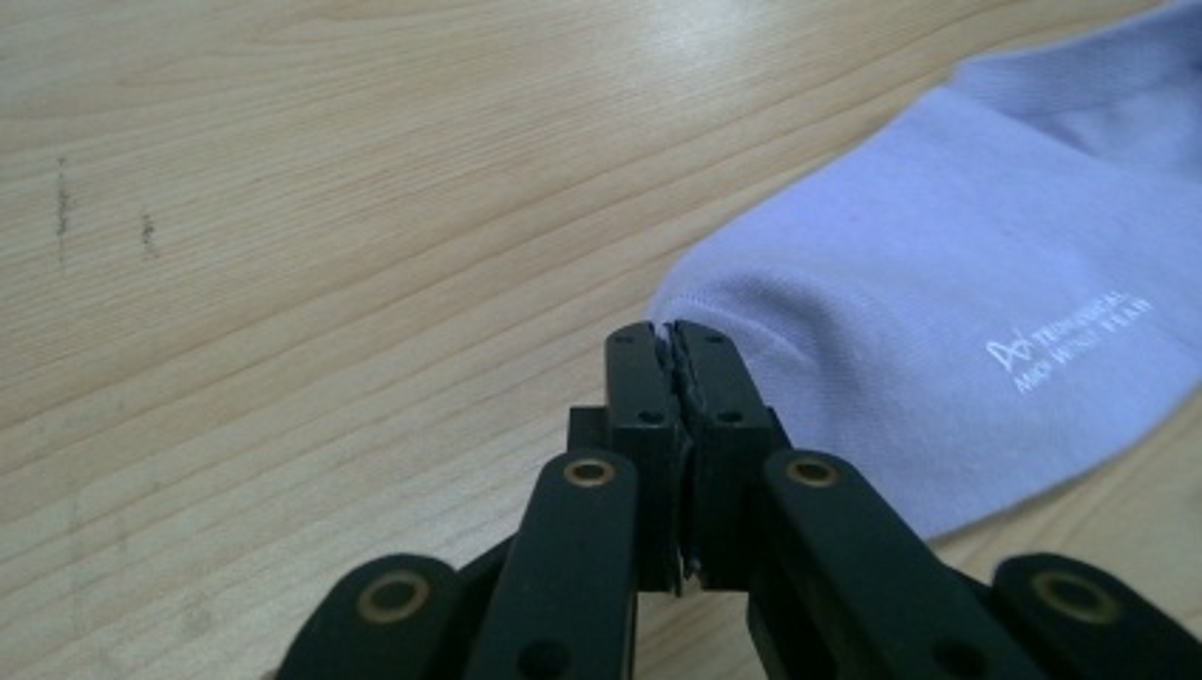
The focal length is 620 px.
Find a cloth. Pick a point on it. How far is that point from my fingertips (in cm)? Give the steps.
Where the fingertips would meet: at (653, 381), depth: about 11.4 cm
Cloth: at (948, 293), depth: about 11.7 cm
Forward = object depth - fingertip depth = 11.7 - 11.4 = 0.3 cm
Right of the fingertips: about 5.7 cm
Down from the fingertips: about -1.7 cm
Total distance = sqrt(forward^2 + right^2 + down^2) = sqrt(0.3^2 + 5.7^2 + (-1.7)^2) = 6.0 cm
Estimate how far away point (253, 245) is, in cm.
15.6
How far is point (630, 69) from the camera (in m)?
0.181
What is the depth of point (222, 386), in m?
0.139
